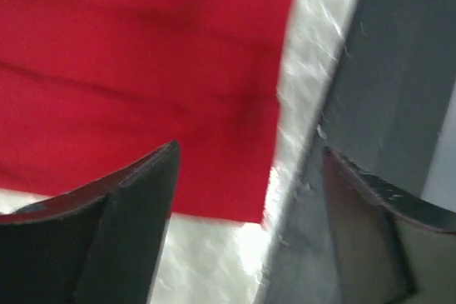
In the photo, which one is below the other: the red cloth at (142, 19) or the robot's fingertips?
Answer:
In the photo, the robot's fingertips are below the red cloth at (142, 19).
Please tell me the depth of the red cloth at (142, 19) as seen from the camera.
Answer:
Roughly 28.4 cm from the viewpoint.
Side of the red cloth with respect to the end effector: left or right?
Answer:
The answer is left.
